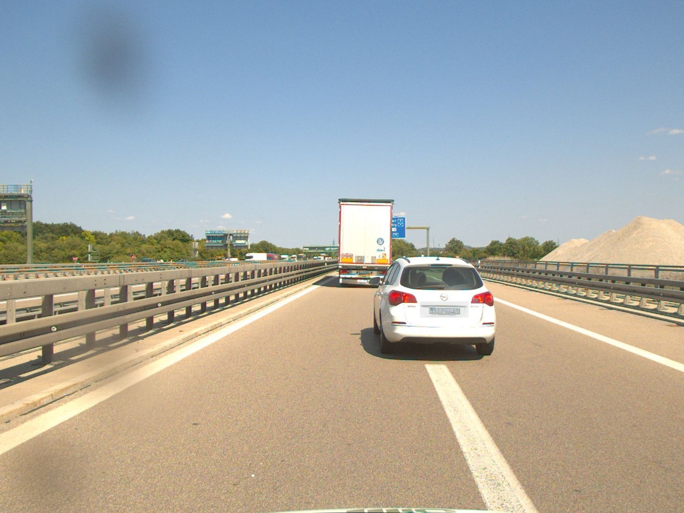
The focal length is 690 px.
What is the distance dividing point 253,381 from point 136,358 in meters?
2.17

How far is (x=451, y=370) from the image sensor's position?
30.5ft

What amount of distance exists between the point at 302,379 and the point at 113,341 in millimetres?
4278

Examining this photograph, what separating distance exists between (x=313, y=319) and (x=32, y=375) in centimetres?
852

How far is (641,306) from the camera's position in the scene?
19.9 m

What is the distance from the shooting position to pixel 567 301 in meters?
23.8

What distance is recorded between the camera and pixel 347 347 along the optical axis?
1159 centimetres

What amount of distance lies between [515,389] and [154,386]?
4203 mm

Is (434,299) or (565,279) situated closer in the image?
(434,299)

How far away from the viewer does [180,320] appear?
15113mm

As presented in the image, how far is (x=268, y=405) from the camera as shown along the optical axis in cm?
709

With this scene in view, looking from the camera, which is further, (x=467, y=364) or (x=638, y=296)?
(x=638, y=296)

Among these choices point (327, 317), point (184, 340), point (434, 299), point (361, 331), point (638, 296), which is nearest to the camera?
point (434, 299)

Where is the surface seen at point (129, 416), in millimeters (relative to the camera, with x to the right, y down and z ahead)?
(-2015, 1448, 6624)

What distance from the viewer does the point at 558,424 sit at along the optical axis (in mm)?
6425

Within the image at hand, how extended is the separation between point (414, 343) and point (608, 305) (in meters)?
14.2

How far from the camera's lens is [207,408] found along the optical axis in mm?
6946

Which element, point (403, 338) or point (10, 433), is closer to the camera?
point (10, 433)

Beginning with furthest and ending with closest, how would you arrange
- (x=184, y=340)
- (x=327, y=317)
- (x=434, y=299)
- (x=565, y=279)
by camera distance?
1. (x=565, y=279)
2. (x=327, y=317)
3. (x=184, y=340)
4. (x=434, y=299)

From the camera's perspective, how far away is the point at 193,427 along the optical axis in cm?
613

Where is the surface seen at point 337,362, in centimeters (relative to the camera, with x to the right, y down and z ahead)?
(-7, 145, 989)

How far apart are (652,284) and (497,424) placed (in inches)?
718

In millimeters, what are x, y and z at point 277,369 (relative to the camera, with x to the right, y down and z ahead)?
(-871, 1451, 9332)
